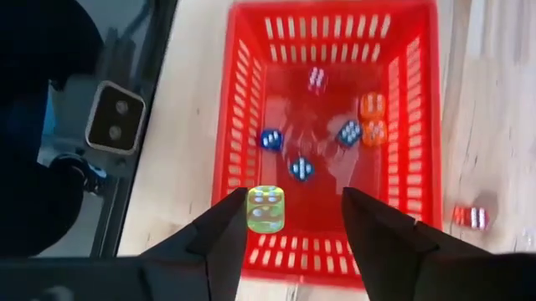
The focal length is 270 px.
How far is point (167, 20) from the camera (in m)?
0.229
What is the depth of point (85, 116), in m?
0.166
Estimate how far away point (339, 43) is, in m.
0.181
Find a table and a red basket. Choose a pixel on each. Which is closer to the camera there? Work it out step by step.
Table: pixel (494, 84), depth: about 18.7 cm
Red basket: pixel (419, 125), depth: about 14.6 cm
Comparison: 14.6 < 18.7
Answer: red basket
